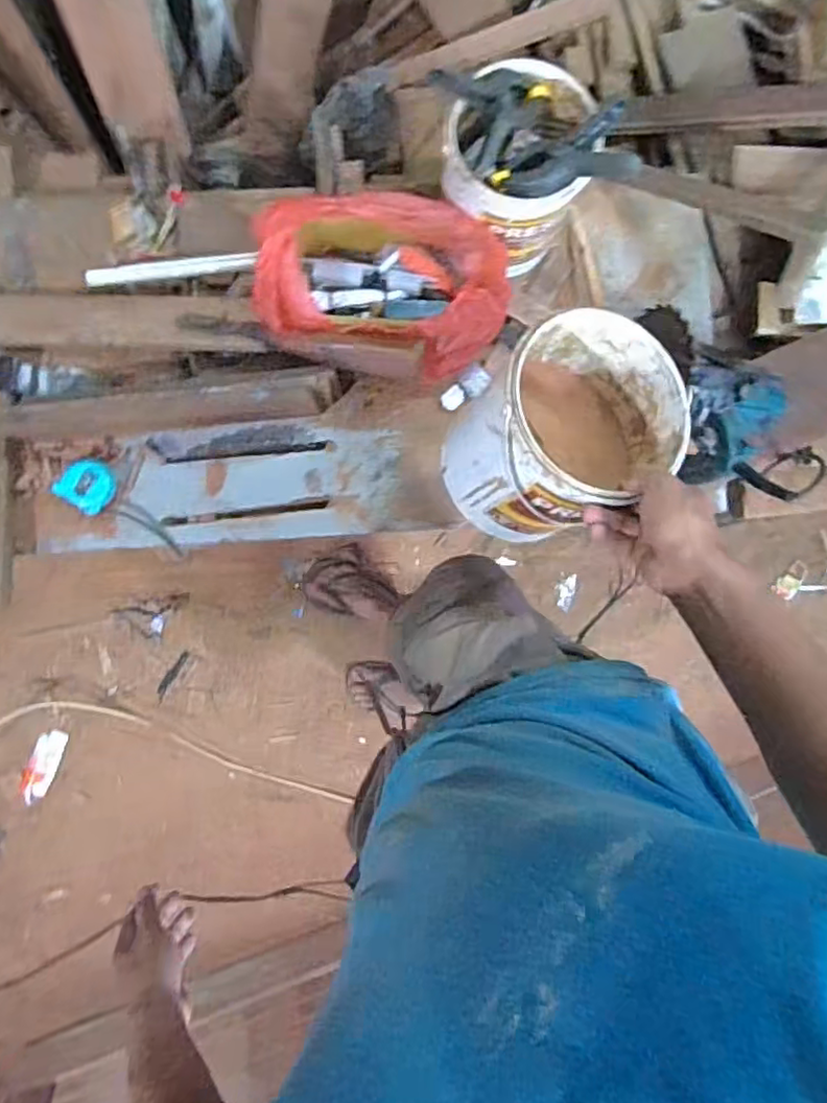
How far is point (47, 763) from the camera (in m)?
1.431
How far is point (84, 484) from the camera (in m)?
0.890
